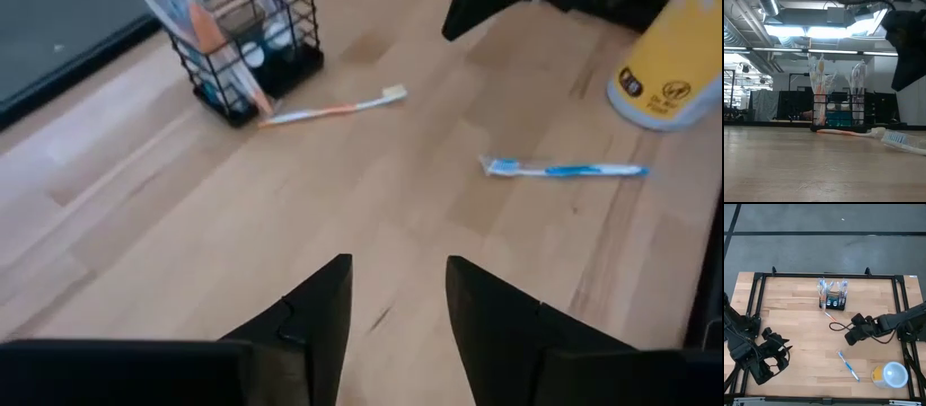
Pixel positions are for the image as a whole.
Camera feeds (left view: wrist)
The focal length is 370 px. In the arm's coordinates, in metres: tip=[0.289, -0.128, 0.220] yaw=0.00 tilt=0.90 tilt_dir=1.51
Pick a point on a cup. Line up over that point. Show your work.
Cup: pixel (674, 62)
Where the gripper would land: (356, 371)
Offset right in the picture: about 0.326 m
Offset up in the picture: about 0.286 m
Picture right, in the arm's axes = (cos(yaw), sin(yaw)) = (cos(0.00), sin(0.00)) = (1.000, 0.000)
Picture up, in the arm's axes = (-sin(yaw), cos(yaw)) = (0.000, 1.000)
Move = offset right * picture right + offset up * picture up = 0.326 * (1.000, 0.000) + 0.286 * (0.000, 1.000) = (0.326, 0.286) m
Target = tip + move = (0.289, -0.128) + (0.326, 0.286) = (0.615, 0.158) m
Length of the move = sqrt(0.326^2 + 0.286^2) = 0.434 m
Lined up before the move (within 0.02 m)? 0.434 >= 0.02, so no
